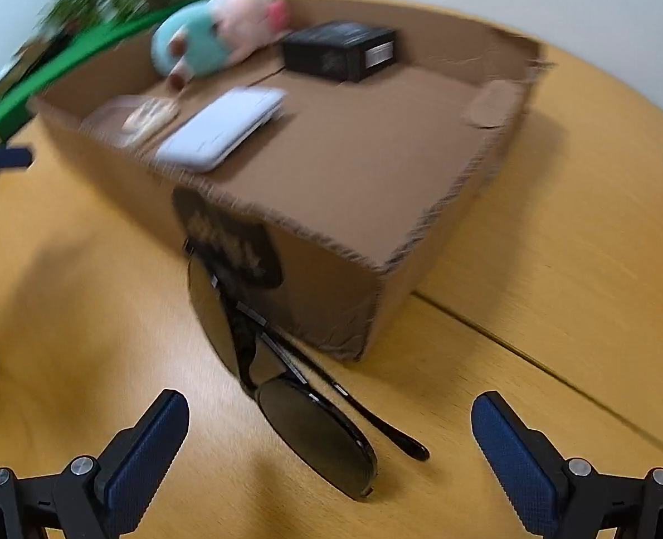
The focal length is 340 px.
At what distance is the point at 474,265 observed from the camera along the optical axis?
0.627 ft

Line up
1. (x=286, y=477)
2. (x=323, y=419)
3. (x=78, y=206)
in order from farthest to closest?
(x=78, y=206) > (x=286, y=477) > (x=323, y=419)

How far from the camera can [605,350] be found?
0.153 meters

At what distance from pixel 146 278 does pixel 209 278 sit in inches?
3.07

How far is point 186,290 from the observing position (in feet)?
0.616

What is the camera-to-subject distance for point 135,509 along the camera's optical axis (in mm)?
59

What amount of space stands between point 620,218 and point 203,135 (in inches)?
13.67

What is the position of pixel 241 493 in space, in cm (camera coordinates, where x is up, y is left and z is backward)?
(-10.0, 4.1, -12.6)

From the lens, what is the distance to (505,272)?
0.188m

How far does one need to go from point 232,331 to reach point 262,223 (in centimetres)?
6.0

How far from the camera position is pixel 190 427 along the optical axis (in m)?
0.144

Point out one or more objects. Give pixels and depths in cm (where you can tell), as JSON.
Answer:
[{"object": "teal-and-pink plush pig", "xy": [207, 39], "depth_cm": 30.6}, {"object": "open cardboard box", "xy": [335, 265], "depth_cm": 10.1}, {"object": "black box", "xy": [341, 51], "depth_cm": 27.6}, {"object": "clear phone case", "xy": [135, 117]}]

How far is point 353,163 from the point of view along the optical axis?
232 mm

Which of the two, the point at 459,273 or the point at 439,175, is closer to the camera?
the point at 459,273

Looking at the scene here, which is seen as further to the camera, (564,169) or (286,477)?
(564,169)

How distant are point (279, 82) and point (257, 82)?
2.6 cm

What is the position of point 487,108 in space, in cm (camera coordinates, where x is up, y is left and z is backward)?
(8.9, -8.5, -15.8)

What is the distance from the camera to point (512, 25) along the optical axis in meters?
0.555
